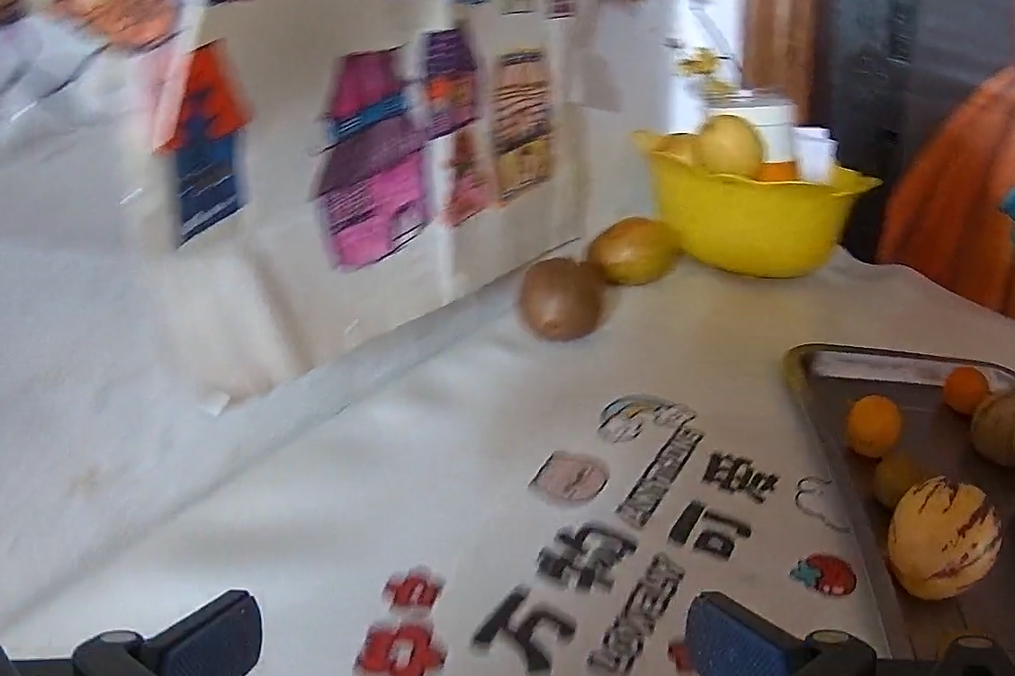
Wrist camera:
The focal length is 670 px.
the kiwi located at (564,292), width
Maybe 5.7 cm.

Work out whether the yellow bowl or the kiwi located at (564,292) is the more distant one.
The yellow bowl is farther.

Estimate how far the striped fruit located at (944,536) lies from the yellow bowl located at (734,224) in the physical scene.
It's about 34.5 cm.

